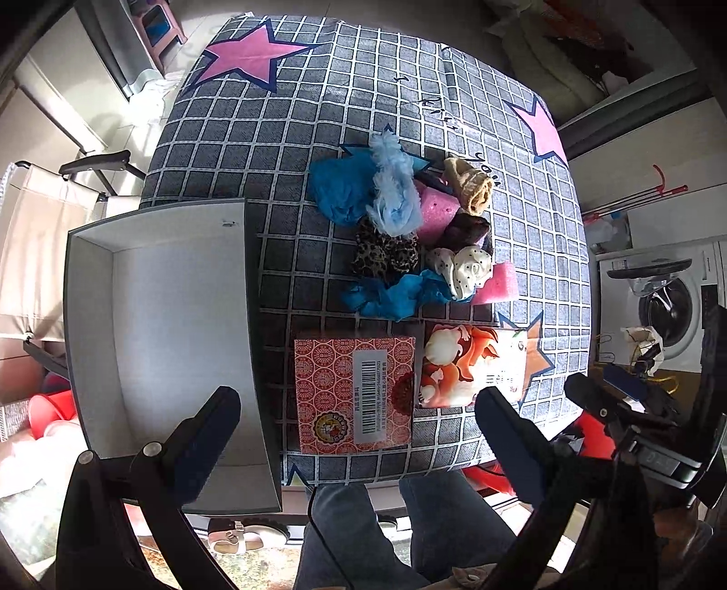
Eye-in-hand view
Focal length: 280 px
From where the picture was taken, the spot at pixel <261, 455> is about twenty-four centimetres away.
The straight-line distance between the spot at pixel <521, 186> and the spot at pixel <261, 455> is fifty-four centimetres.
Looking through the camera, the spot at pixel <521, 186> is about thirty-eight centimetres away.
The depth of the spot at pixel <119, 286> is twenty-two centimetres.
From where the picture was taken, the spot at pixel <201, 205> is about twenty-one centimetres away.
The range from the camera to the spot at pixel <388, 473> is thirty-one centimetres.
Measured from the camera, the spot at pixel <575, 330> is thirty-six centimetres away.
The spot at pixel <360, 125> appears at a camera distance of thirty-two centimetres.
